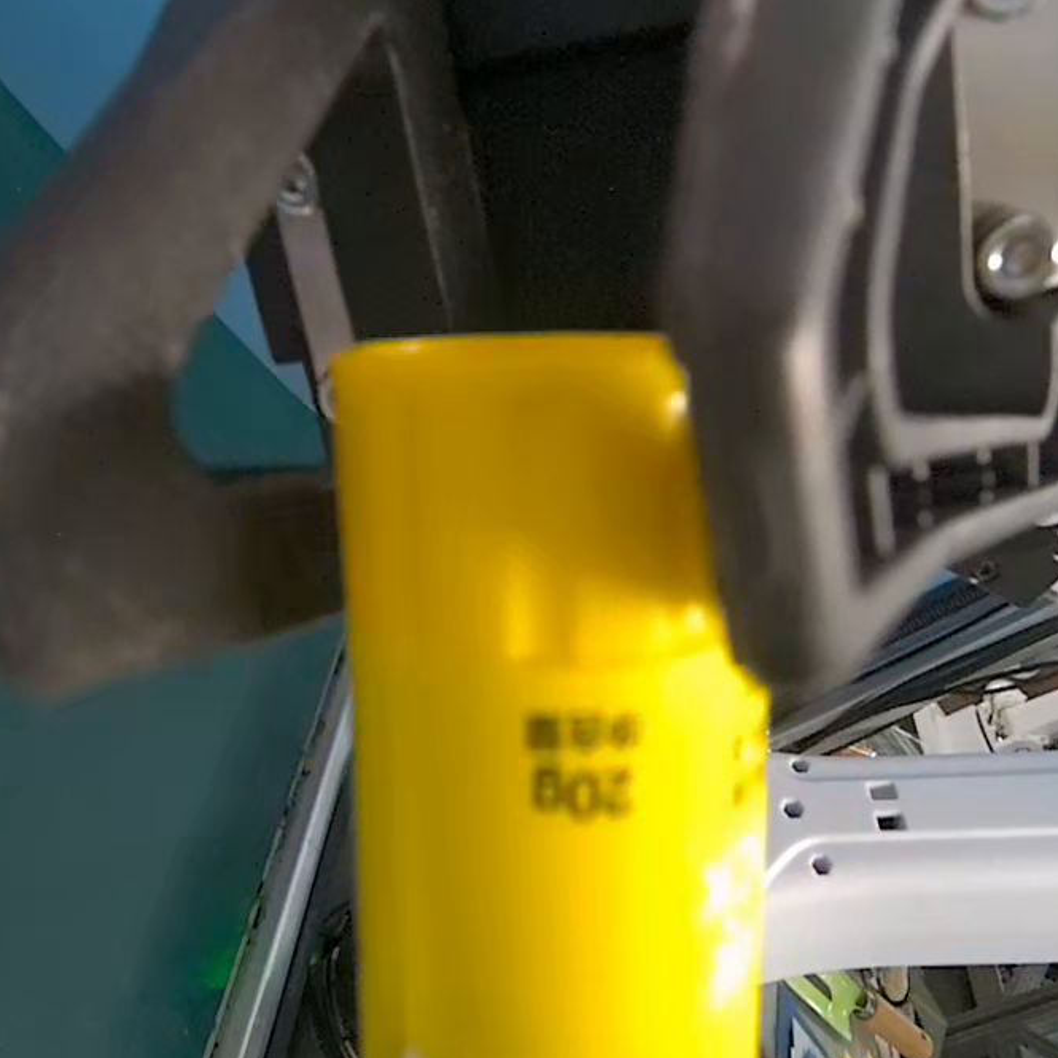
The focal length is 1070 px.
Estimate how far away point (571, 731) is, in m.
0.06
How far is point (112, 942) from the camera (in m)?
0.33
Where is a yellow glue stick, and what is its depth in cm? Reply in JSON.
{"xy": [564, 719], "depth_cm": 6.4}
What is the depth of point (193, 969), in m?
0.34
